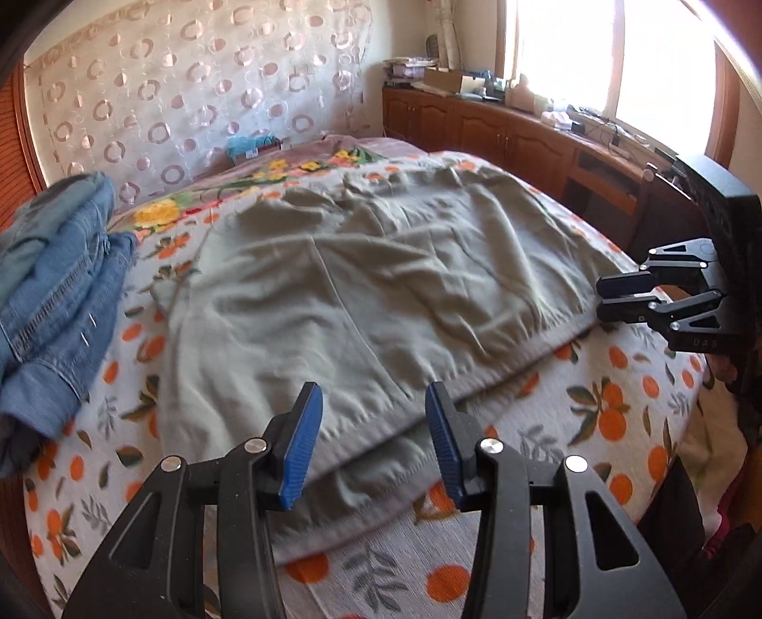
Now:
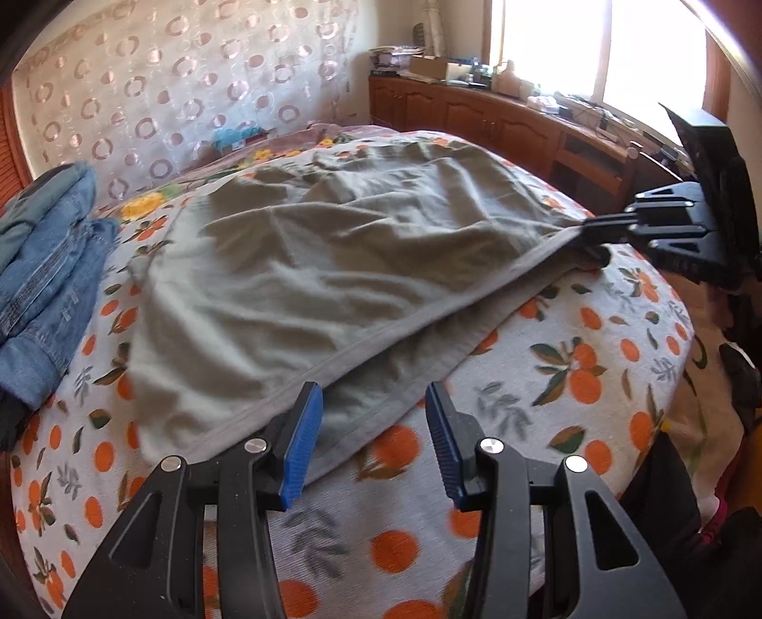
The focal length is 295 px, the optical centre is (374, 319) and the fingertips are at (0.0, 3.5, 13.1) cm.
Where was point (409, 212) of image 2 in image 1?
[450, 247]
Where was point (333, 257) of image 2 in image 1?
[375, 298]
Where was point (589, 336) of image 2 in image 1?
[616, 375]
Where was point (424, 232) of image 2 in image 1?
[466, 271]
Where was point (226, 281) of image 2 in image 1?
[260, 317]
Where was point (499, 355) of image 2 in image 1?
[540, 398]
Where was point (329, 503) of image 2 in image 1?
[389, 544]
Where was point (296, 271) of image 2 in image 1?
[335, 310]
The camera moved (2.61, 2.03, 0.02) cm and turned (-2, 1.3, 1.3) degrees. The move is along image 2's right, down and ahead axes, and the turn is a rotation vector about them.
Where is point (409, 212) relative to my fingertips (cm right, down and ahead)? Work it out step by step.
In image 1: (450, 247)
Lens distortion: small
With the camera's turn undone = (450, 247) rotated by (2, -1.3, -1.3) degrees = (442, 235)
Shift in x = 442 - 409 = 33 px
Pixels from centre = 442 - 374 = 68 px
Depth = (focal length * move right - pixels from centre * move ahead) / shift = (295 * 2.61 - 68 * 0.02) / 33 = (769.95 - 1.36) / 33 = 768.59 / 33 = 23.3 cm
Right of the camera ≈ 3.0 cm
Down from the camera ≈ -8.9 cm
From the fingertips = (right, down, depth) - fingertips = (3.0, -8.9, 23.3) - (0.0, 3.5, 13.1) = (3.0, -12.4, 10.2) cm
If I closed now, would that point be between the fingertips? no
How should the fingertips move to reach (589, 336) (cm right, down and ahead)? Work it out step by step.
In image 1: (616, 375)
Lens distortion: too large to triangulate
Estimated depth ≈ 16.3 cm
Right of the camera ≈ 14.8 cm
Down from the camera ≈ 1.2 cm
From the fingertips = (right, down, depth) - fingertips = (14.8, 1.2, 16.3) - (0.0, 3.5, 13.1) = (14.8, -2.3, 3.2) cm
If I closed now, would that point be between the fingertips? no
